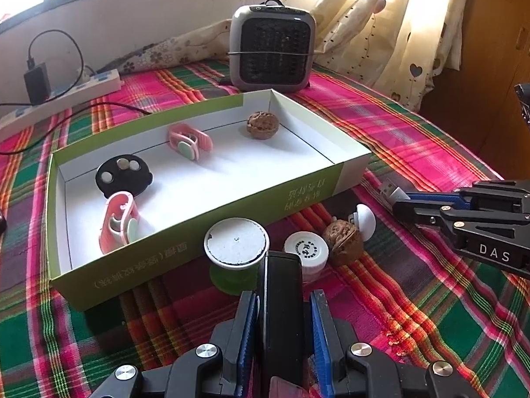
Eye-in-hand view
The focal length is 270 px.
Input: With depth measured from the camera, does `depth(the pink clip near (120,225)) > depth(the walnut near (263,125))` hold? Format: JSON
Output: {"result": "no"}
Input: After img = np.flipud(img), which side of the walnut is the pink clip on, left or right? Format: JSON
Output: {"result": "left"}
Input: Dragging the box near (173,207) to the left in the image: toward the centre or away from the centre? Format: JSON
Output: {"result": "away from the centre"}
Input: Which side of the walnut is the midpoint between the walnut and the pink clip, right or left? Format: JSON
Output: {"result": "left"}
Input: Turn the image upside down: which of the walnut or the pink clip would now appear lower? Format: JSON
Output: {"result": "the walnut"}
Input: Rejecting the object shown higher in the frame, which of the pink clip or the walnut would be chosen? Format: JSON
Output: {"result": "the pink clip"}
